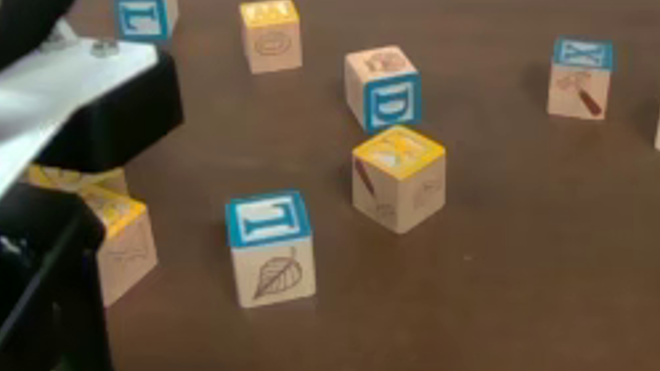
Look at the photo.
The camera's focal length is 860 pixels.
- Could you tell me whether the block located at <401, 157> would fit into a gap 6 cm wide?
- yes
